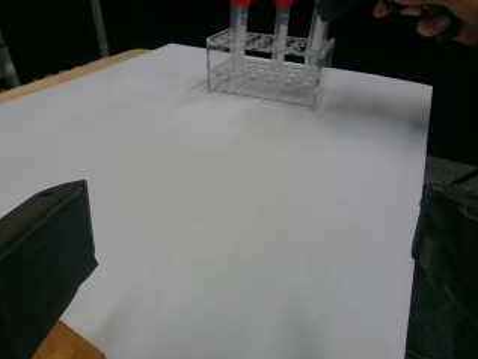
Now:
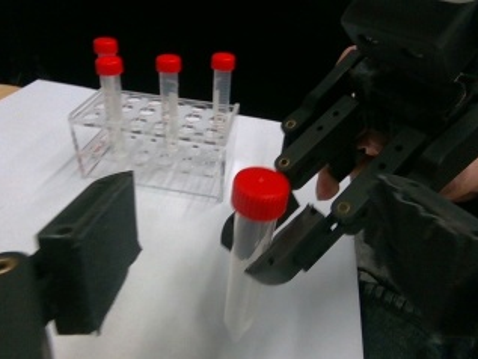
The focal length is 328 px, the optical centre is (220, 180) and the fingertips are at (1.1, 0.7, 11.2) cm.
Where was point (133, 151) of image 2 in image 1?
[250, 72]
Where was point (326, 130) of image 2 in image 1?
out of view
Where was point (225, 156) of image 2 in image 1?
[320, 77]
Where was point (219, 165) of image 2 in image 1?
[315, 82]
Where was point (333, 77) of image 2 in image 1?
out of view
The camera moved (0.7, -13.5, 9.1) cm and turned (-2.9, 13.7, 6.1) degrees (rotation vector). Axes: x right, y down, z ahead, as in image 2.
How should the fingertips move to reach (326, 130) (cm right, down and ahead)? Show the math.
In image 1: out of view, so can't triangulate
Depth by eye ≈ 15.5 cm
Right of the camera = (x - centre x) · depth / focal length = (326 - 220) · 15.5 / 328 = 5.0 cm
Down from the camera = (y - centre y) · depth / focal length = (130 - 180) · 15.5 / 328 = -2.4 cm
Offset = (right, down, depth) - fingertips = (5.0, -2.4, 15.5) - (1.1, 0.7, 11.2) = (3.9, -3.1, 4.3) cm
Is that point where the fingertips would close? no
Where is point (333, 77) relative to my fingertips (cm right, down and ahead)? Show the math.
In image 1: out of view, so can't triangulate
Depth by eye ≈ 16.7 cm
Right of the camera = (x - centre x) · depth / focal length = (333 - 220) · 16.7 / 328 = 5.8 cm
Down from the camera = (y - centre y) · depth / focal length = (77 - 180) · 16.7 / 328 = -5.2 cm
Offset = (right, down, depth) - fingertips = (5.8, -5.2, 16.7) - (1.1, 0.7, 11.2) = (4.7, -5.9, 5.5) cm
Is that point where the fingertips would close? no
